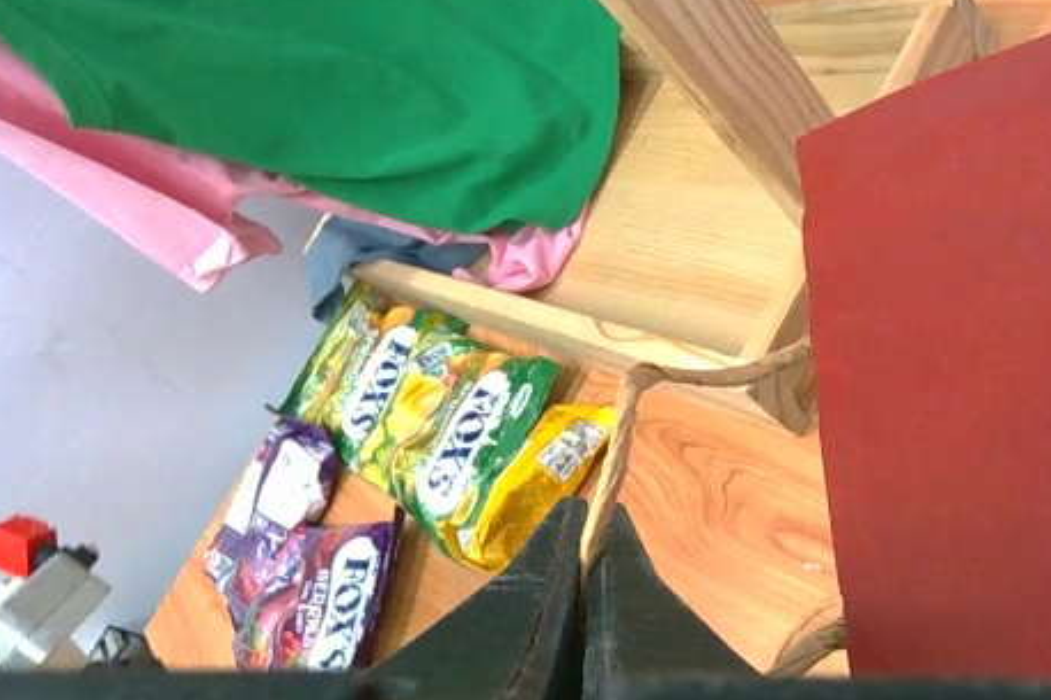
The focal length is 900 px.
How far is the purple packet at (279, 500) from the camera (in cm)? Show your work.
Physical size ≈ 15.8 cm
Edge pixels: (225, 596), (320, 428)
Size in pixels = sqrt((320 - 225)^2 + (596 - 428)^2) = 193 px
Distance from the camera = focal length * physical size / size in pixels = 900 * 15.8 / 193 = 73.7 cm
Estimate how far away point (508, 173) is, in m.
0.637
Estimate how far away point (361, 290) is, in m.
0.761
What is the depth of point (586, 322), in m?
0.508
